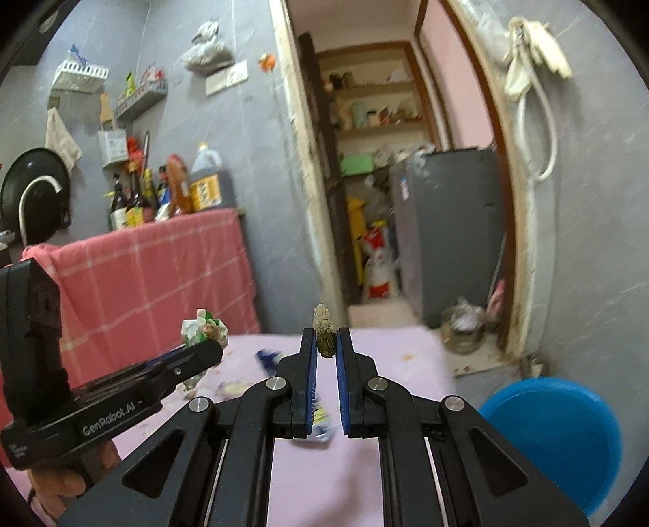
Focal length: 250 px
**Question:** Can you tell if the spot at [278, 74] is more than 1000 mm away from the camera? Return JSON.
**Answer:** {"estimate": false}

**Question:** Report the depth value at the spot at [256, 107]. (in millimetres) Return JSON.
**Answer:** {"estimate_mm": 668}

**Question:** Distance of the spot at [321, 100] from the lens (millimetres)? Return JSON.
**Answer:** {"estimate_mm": 1349}

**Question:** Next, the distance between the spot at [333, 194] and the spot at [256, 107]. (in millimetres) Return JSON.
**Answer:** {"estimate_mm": 848}

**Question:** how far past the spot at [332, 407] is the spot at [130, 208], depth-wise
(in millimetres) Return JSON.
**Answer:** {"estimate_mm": 413}

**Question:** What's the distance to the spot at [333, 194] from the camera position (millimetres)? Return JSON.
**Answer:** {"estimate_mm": 1464}

